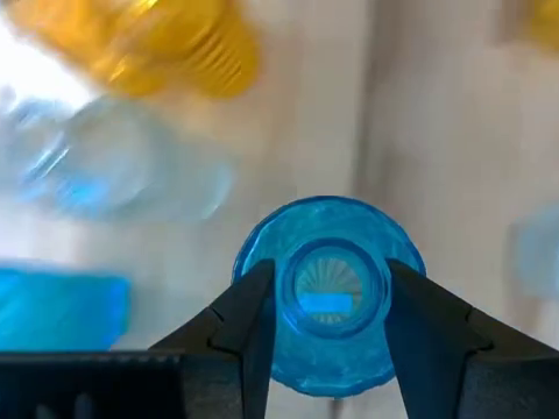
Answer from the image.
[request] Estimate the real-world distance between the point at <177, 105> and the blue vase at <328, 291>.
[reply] 0.22 m
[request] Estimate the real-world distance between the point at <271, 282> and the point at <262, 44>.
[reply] 0.22 m
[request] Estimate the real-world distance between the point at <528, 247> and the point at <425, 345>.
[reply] 0.21 m
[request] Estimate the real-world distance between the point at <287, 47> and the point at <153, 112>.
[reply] 0.11 m
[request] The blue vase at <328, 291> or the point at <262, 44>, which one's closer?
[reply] The blue vase at <328, 291>
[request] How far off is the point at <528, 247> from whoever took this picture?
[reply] 0.24 m
